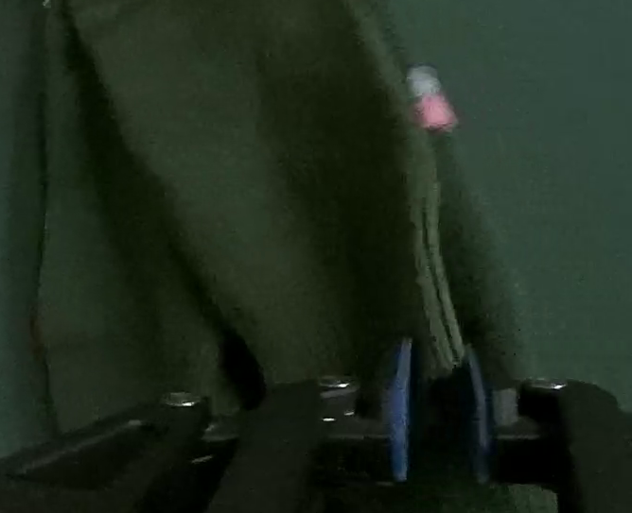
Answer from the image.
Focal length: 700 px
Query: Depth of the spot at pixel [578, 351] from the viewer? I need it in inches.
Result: 6.6
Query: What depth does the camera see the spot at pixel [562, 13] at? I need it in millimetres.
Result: 207
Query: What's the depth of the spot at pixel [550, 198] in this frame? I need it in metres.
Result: 0.187
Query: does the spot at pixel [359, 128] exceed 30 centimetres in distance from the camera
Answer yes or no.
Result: No.
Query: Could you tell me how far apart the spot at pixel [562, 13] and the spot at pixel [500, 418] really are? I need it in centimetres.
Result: 16.1
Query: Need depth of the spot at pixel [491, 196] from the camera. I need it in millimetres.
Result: 197
